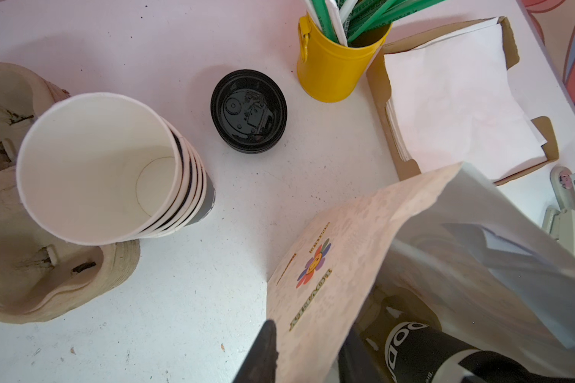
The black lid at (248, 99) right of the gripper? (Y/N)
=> N
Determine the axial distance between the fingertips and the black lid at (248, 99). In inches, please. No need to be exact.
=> 11
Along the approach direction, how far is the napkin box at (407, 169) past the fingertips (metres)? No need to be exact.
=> 0.26
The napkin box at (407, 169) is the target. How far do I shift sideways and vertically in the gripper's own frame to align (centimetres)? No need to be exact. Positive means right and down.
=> [+14, +4]
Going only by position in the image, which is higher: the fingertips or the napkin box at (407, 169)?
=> the napkin box at (407, 169)
